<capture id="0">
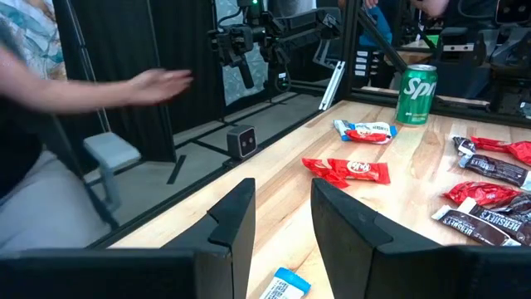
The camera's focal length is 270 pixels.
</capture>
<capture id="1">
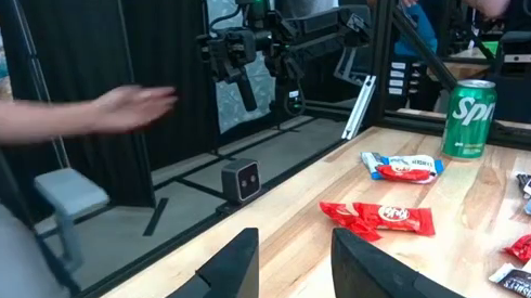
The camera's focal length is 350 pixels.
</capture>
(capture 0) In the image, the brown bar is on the right.
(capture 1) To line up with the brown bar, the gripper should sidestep right.
